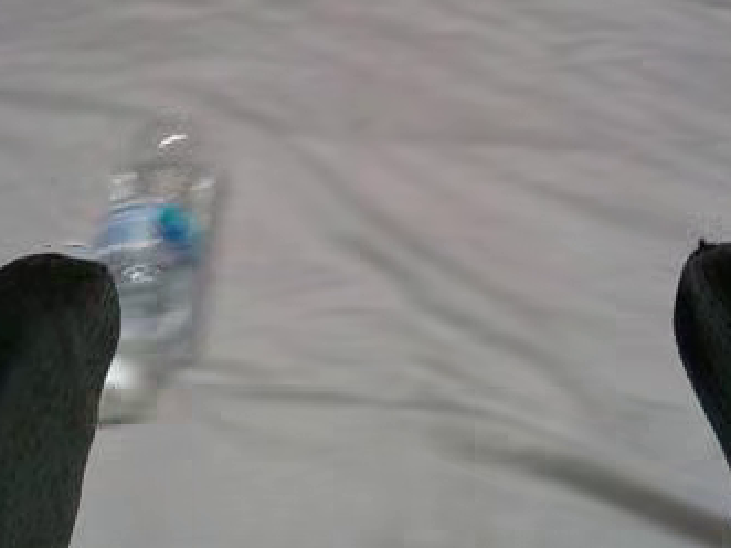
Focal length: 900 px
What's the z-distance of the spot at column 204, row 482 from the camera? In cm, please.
38.5 cm

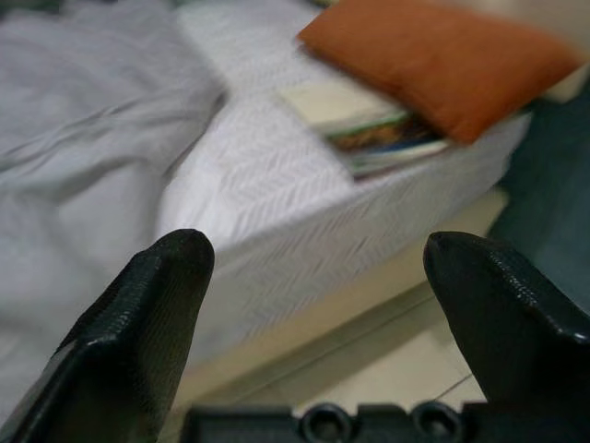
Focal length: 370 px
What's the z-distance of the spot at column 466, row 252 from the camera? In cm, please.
8.4 cm

